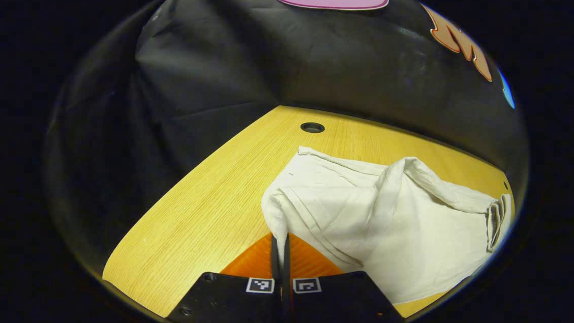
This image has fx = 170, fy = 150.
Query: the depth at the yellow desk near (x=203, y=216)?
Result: The z-distance from the camera to the yellow desk near (x=203, y=216) is 0.159 m.
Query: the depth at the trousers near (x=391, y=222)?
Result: The z-distance from the camera to the trousers near (x=391, y=222) is 0.133 m.
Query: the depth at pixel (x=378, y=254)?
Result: The z-distance from the camera to pixel (x=378, y=254) is 0.110 m.
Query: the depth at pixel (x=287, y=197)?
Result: The z-distance from the camera to pixel (x=287, y=197) is 0.175 m.
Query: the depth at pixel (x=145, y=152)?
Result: The z-distance from the camera to pixel (x=145, y=152) is 0.387 m.
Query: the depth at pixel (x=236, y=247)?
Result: The z-distance from the camera to pixel (x=236, y=247) is 0.132 m.
